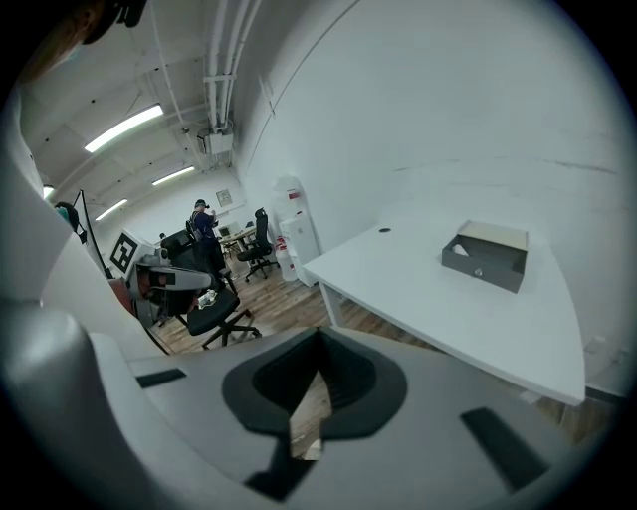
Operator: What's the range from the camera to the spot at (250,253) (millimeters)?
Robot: Around 2445 millimeters
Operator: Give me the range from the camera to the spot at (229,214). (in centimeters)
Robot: Around 459.7 centimeters
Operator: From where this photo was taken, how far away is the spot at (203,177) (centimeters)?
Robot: Around 396.6 centimeters
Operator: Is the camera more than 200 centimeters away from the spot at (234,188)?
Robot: Yes
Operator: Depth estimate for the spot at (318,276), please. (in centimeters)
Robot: Around 56.7 centimeters
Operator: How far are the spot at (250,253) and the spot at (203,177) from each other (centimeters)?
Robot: Around 398.2 centimeters
